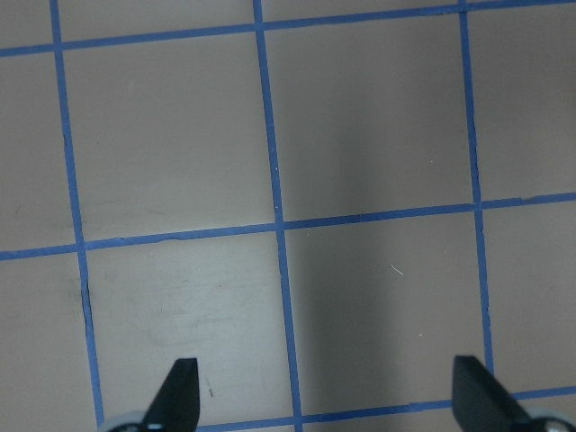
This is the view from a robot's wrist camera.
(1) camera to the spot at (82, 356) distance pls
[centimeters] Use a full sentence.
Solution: The spot at (82, 356) appears at a camera distance of 50.4 centimeters.
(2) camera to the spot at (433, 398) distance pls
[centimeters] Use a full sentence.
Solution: The spot at (433, 398) appears at a camera distance of 51.0 centimeters.
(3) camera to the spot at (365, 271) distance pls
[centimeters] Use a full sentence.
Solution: The spot at (365, 271) appears at a camera distance of 50.4 centimeters.
